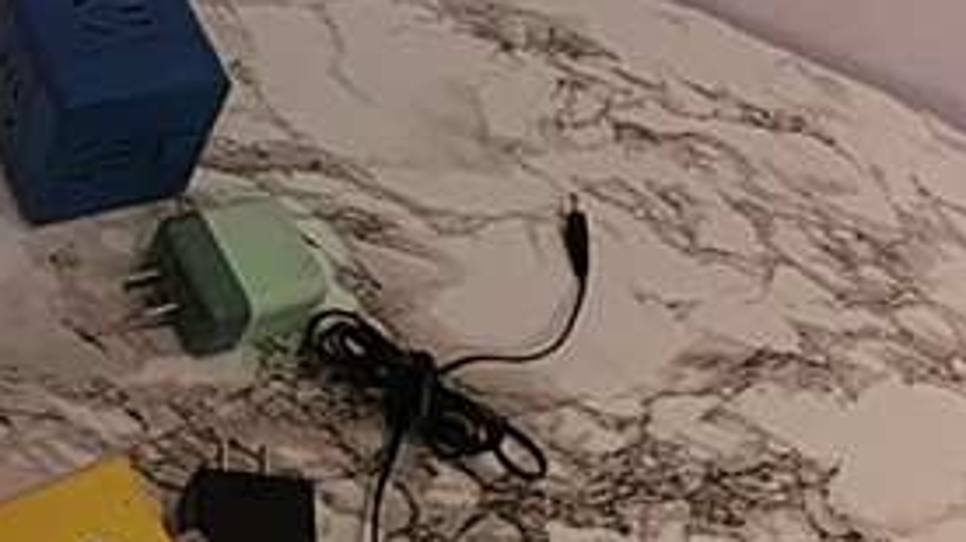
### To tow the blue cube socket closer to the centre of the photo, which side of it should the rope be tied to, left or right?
right

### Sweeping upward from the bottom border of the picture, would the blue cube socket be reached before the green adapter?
no

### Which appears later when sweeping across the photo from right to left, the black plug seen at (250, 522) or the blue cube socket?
the blue cube socket

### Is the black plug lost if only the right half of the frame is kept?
yes

